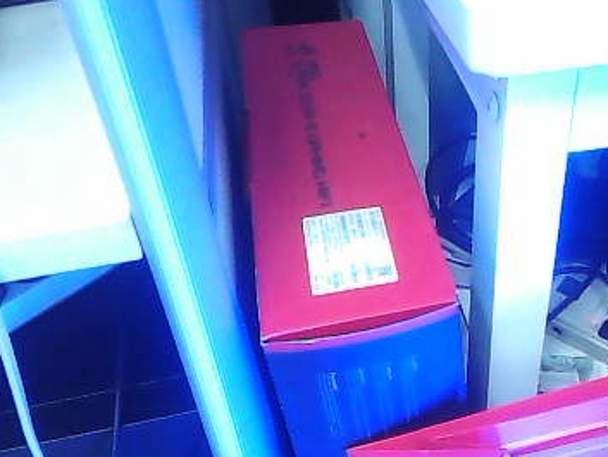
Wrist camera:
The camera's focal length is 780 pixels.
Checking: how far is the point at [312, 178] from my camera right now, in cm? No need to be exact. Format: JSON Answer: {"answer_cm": 52}
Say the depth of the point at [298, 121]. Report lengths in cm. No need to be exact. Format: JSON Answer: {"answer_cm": 58}
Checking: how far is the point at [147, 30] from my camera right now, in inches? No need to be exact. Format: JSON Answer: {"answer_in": 12}
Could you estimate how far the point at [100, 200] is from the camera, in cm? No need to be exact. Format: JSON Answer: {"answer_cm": 40}
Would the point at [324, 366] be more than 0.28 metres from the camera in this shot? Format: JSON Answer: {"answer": true}
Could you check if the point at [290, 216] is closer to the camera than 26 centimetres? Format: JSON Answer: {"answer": false}
